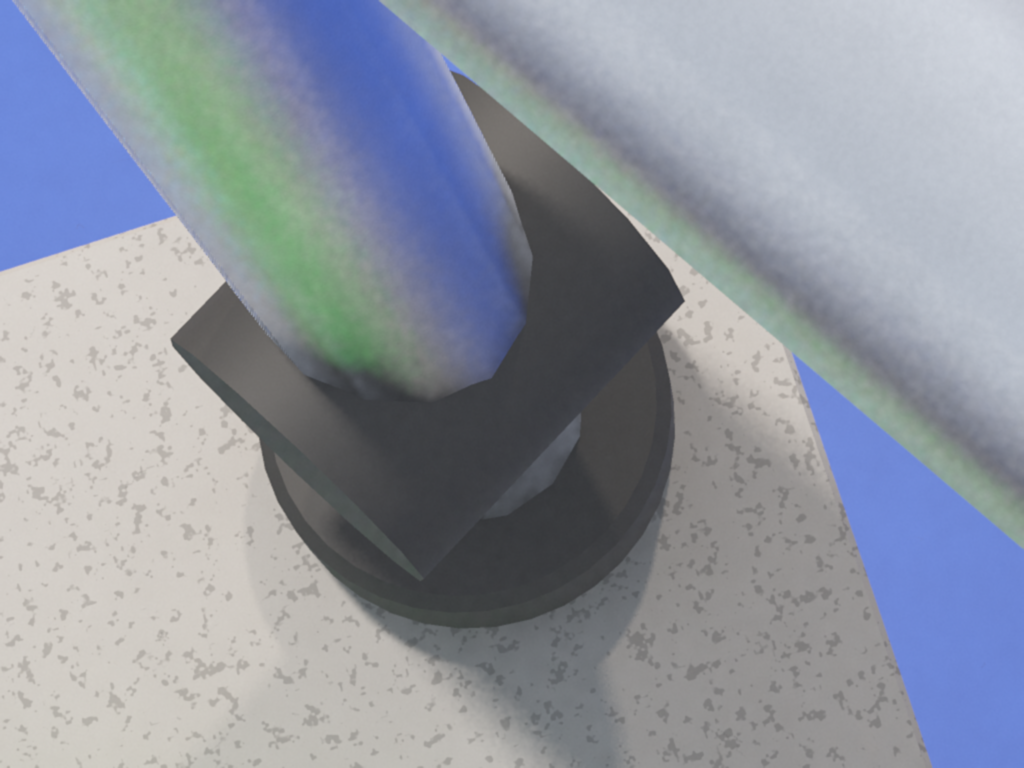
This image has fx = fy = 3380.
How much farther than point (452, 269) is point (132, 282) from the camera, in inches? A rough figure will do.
The gap is 9 in.
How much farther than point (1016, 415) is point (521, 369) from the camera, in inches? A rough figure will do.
The gap is 17 in.
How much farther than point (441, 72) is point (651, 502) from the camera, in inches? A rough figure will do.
The gap is 9 in.
